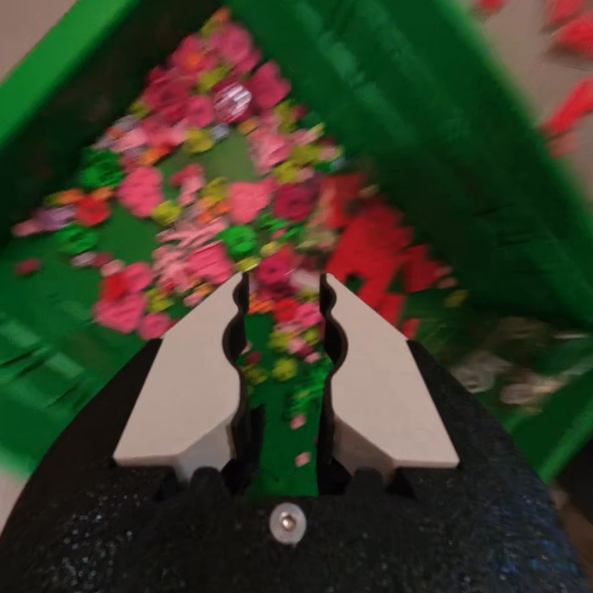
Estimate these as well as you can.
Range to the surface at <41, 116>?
13.3 centimetres
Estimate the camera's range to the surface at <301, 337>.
21.3 centimetres
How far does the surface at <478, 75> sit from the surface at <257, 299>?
14.8 centimetres
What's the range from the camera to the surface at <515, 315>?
21.2 centimetres
